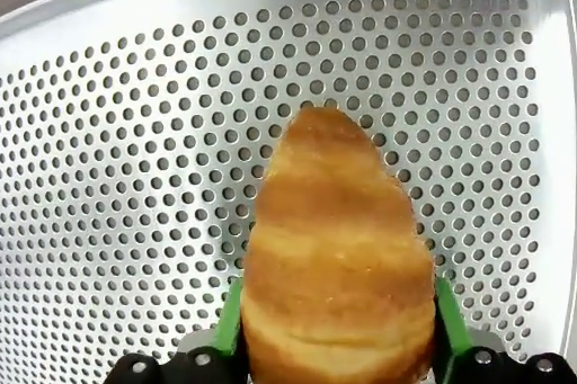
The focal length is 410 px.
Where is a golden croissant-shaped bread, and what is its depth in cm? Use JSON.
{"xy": [337, 305], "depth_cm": 9.7}
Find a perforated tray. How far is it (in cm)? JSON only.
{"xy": [140, 91], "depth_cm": 14.1}
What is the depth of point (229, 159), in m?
0.148
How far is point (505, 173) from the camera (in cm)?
15.0
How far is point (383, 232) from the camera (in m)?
0.105
